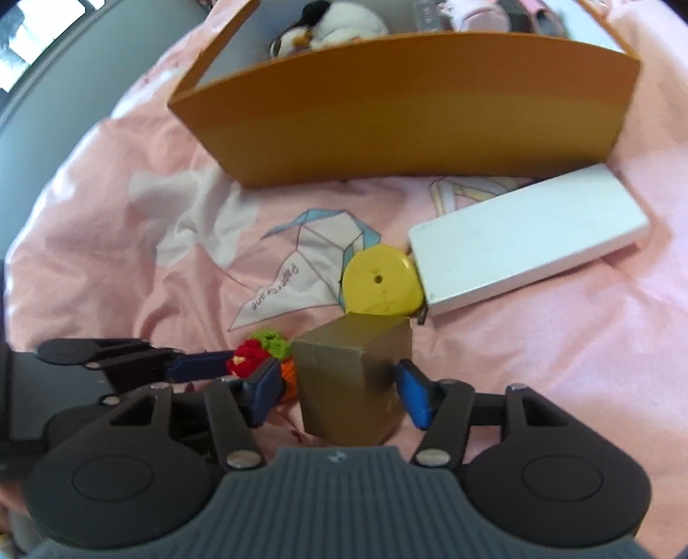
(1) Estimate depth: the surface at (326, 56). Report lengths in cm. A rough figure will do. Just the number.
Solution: 14
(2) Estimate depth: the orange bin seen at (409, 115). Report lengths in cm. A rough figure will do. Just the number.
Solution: 17
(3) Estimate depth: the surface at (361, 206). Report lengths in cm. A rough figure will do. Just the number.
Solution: 23
